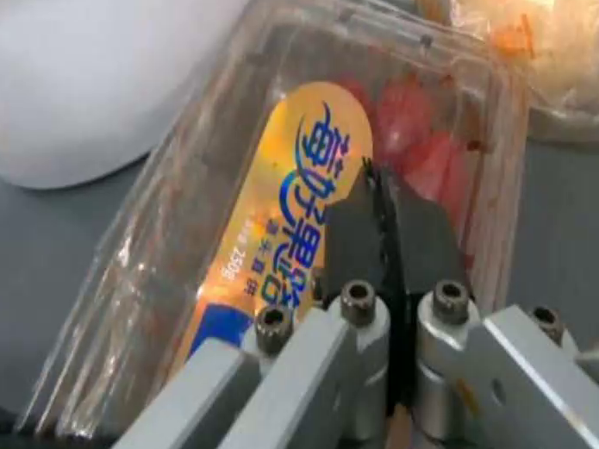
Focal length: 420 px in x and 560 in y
Distance of the white bowl at (81, 29) from the lens? Answer: 15.0 cm.
Q: distance between the spot at (217, 84) and the white bowl at (81, 29)? Answer: 5.7 cm.
Which is nearer in depth, the spot at (383, 233) or the spot at (558, 429)? Answer: The spot at (558, 429).
What's the camera depth reading for the spot at (184, 194)? Answer: 18.5 cm.
Tell me how far into the scene the spot at (194, 202) sits, measured from the camera. Answer: 18.2 cm.
what depth is the spot at (244, 312) at Answer: 12.5 cm.
Find out if the spot at (102, 290) is farther than 13 cm from the camera
Answer yes or no. Answer: Yes.
